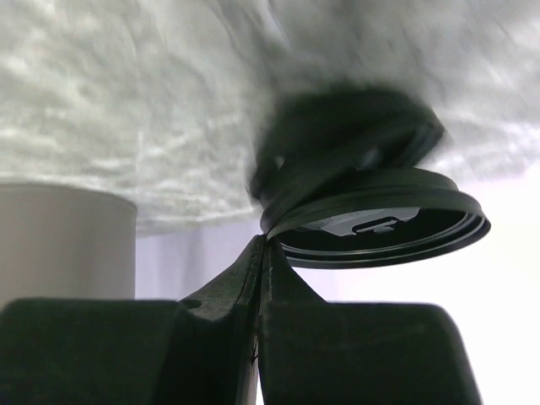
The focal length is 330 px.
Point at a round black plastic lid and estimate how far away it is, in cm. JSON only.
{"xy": [403, 215], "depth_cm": 16.4}
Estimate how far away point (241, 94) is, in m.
0.126
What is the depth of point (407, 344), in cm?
3.1
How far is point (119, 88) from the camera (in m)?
0.115
